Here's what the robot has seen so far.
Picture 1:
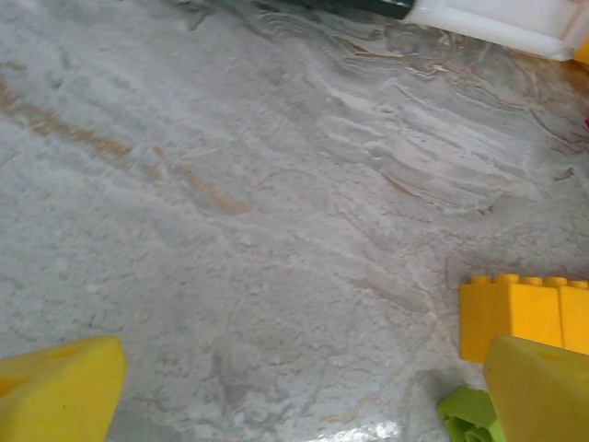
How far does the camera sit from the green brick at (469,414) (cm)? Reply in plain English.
About 15.8 centimetres from the camera.
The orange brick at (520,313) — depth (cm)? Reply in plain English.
The depth is 16.3 centimetres.
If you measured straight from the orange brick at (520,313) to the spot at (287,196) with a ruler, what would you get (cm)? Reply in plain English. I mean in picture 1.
About 11.9 centimetres apart.
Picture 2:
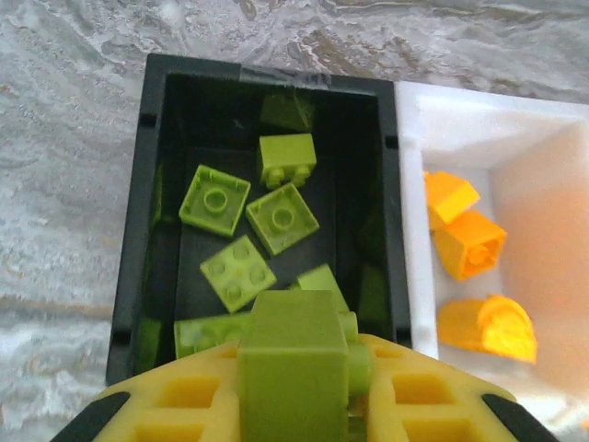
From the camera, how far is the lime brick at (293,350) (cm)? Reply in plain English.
Roughly 6.1 centimetres from the viewpoint.
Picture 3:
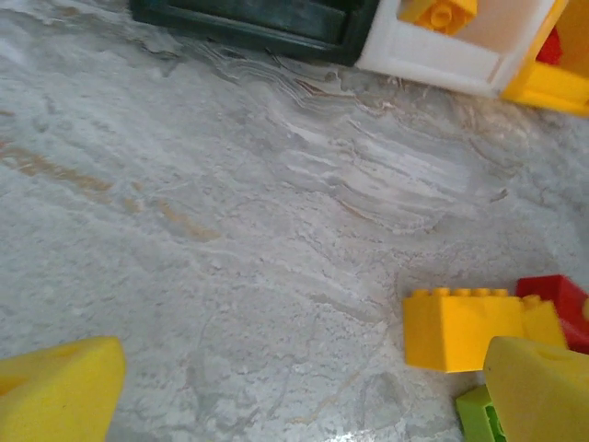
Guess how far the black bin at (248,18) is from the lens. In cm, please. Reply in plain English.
It's 17.6 centimetres away.
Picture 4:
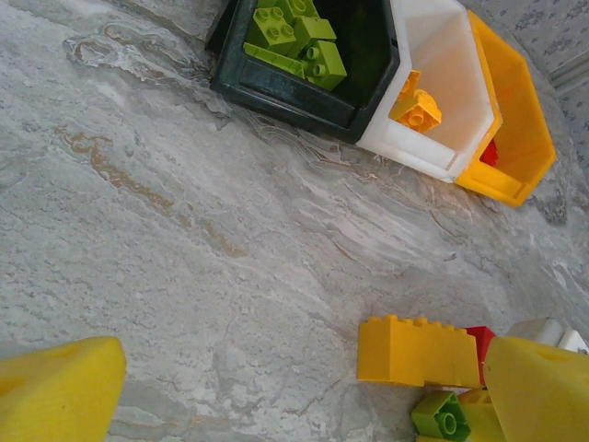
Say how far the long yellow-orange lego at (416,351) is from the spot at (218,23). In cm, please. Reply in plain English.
Looks like 25.6 centimetres.
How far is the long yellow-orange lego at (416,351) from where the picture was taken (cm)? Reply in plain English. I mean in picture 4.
About 24.4 centimetres.
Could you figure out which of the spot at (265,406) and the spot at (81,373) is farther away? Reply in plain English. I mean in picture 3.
The farther one is the spot at (265,406).
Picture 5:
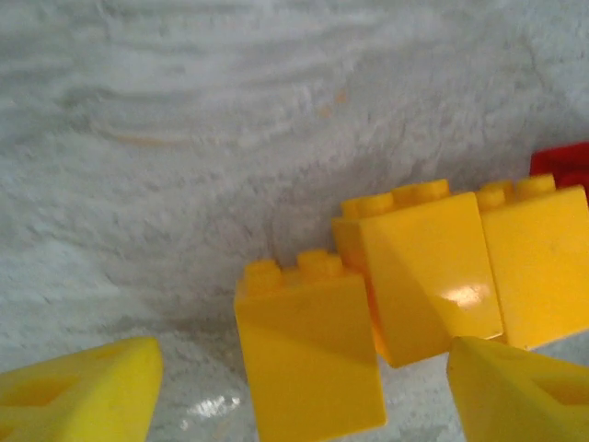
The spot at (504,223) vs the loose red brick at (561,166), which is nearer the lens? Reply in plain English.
Should be the spot at (504,223).
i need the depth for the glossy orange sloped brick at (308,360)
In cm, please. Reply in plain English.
About 8.7 centimetres.
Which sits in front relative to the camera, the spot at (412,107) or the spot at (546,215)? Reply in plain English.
Pretty sure it's the spot at (546,215).
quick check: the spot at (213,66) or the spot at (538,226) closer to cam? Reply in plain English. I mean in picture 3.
Looks like the spot at (213,66).
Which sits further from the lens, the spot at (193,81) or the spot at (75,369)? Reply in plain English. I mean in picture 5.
Looks like the spot at (193,81).
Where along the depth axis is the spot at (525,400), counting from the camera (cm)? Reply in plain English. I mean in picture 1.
7.8 centimetres from the camera.
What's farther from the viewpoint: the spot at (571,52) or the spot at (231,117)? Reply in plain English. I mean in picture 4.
The spot at (571,52), I'd say.
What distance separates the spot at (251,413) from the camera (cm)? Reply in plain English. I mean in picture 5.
I'd say 11.6 centimetres.
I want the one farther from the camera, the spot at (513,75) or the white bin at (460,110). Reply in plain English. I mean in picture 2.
It's the spot at (513,75).
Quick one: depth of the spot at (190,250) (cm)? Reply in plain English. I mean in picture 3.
Close to 17.3 centimetres.
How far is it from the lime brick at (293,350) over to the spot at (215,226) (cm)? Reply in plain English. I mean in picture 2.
15.0 centimetres or so.
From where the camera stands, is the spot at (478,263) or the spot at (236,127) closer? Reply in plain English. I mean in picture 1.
The spot at (236,127) is in front.
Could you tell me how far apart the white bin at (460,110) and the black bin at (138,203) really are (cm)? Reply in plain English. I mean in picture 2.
That's roughly 16.5 centimetres.
